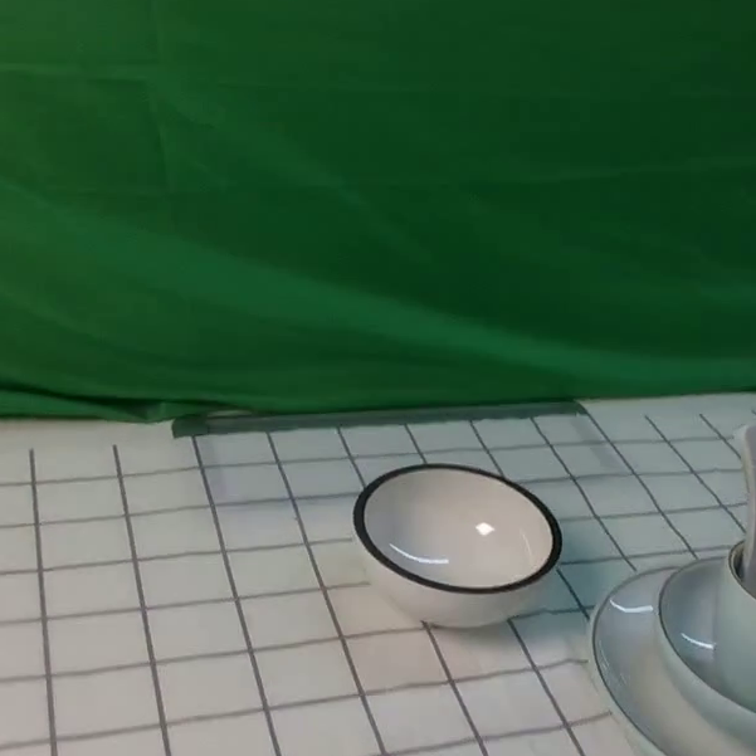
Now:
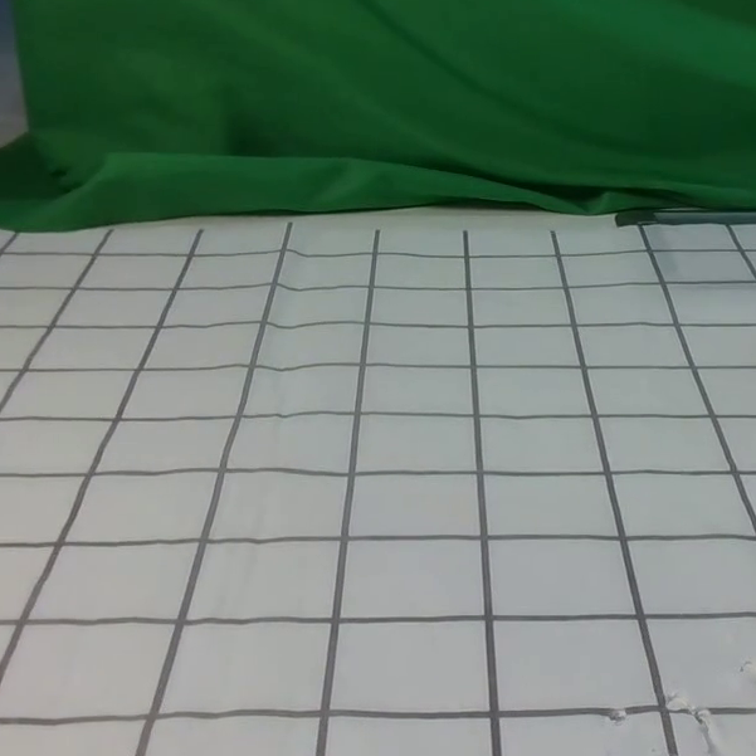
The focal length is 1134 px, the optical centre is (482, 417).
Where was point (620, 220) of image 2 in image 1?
[176, 430]
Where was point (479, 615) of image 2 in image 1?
out of view
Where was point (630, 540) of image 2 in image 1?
out of view
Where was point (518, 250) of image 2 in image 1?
[83, 472]
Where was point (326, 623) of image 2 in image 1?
out of view
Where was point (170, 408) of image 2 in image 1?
out of view
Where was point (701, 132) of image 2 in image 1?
[243, 355]
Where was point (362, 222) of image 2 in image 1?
out of view
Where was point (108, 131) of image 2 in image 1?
out of view
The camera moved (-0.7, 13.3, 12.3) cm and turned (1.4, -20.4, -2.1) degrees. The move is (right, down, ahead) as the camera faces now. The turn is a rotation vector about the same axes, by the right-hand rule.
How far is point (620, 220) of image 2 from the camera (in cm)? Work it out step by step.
Match in image 1: (176, 430)
Lens distortion: small
Corrected for the turn = (176, 430) rotated by (-1.4, 20.4, 2.1) degrees = (586, 454)
Shift in y = 454 - 220 = 234 px
Pixels from centre = 454 - 417 = 37 px
Depth = (focal length * move down - pixels from centre * move ahead) / shift = (1134 * 13.3 - 37 * 12.3) / 234 = (15082.2 - 455.1) / 234 = 14627.1 / 234 = 62.5 cm
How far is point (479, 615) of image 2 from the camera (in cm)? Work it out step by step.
Match in image 1: out of view, so can't triangulate
Depth by eye ~ 35.3 cm
